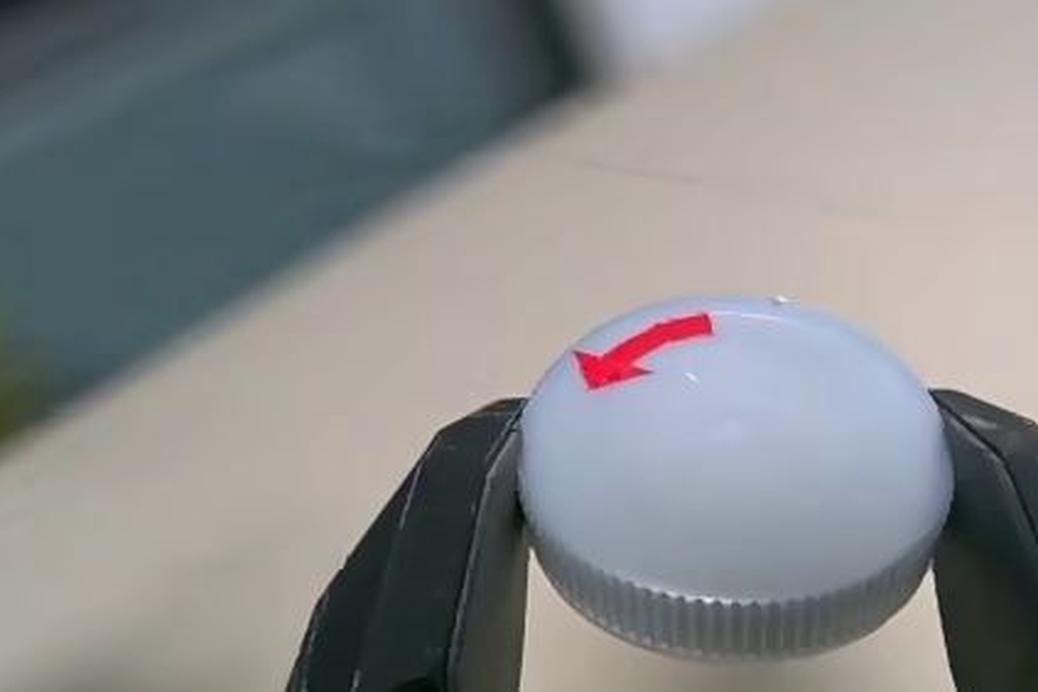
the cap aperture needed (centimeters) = 4.9
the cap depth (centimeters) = 10.5
